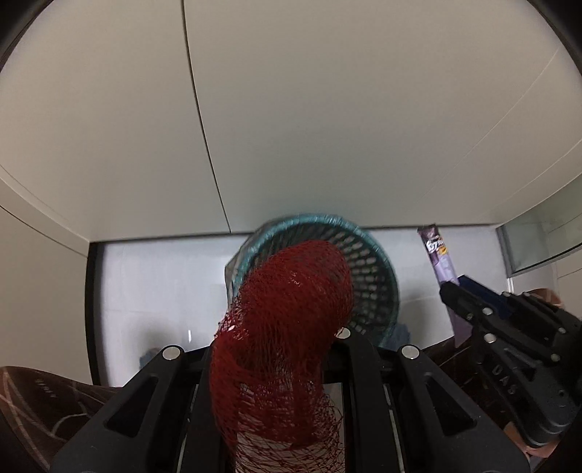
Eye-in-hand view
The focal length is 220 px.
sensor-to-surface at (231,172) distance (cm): 29.2
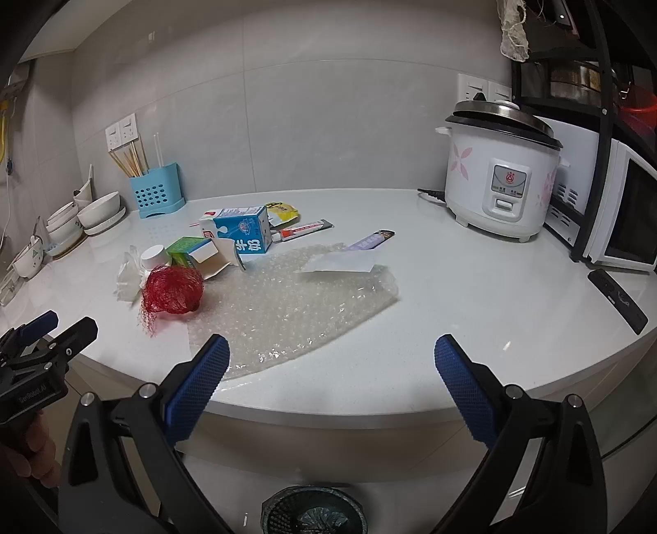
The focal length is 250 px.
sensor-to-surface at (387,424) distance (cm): 18.3
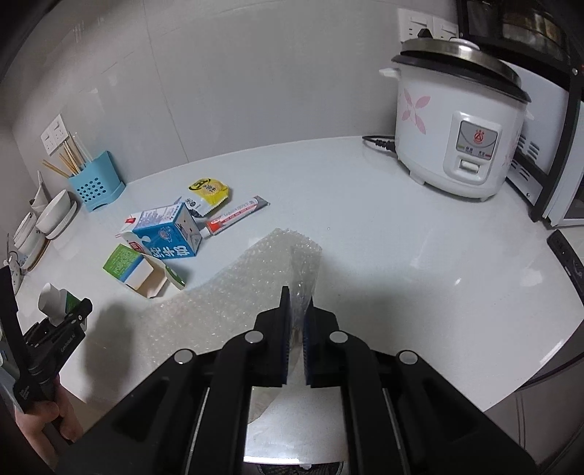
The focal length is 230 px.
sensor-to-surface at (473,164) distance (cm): 22.7
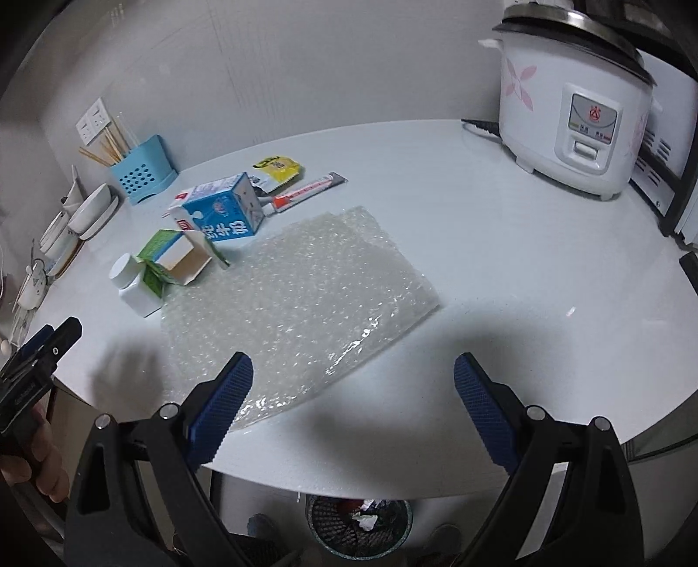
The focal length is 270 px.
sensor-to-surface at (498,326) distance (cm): 17.7
